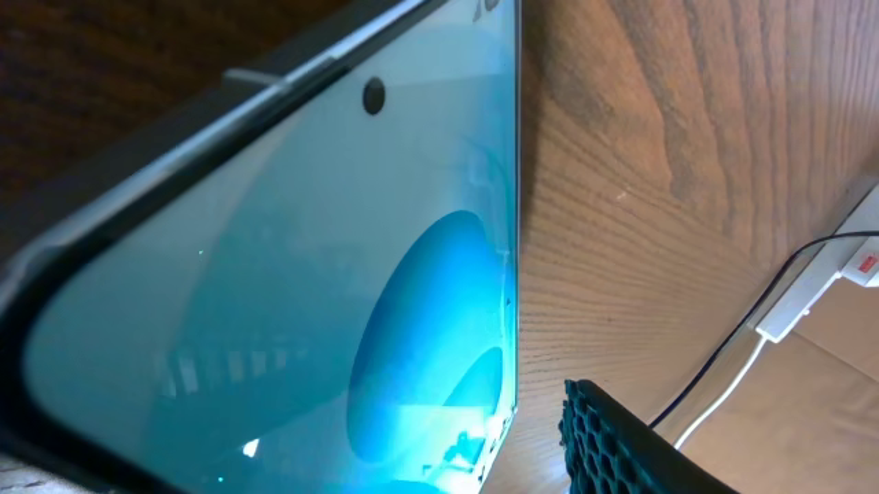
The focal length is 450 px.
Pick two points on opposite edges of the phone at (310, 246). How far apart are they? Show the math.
Physical size ≈ 8.3 cm
Endpoints: (24, 246), (517, 246)
Size in the image = 517 − 24 = 493 px
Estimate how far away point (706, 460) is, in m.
0.855
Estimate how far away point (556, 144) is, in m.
0.099
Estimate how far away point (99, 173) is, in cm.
4.7
